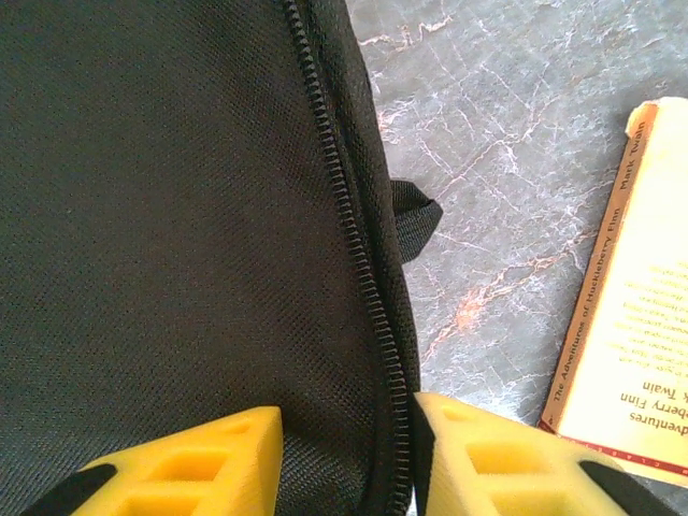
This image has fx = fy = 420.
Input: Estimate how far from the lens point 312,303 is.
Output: ~3.7 inches.
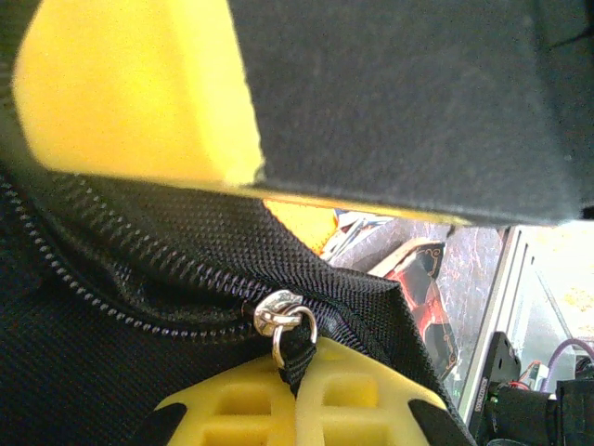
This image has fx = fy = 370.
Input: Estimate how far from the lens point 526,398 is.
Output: ~15.8 inches.
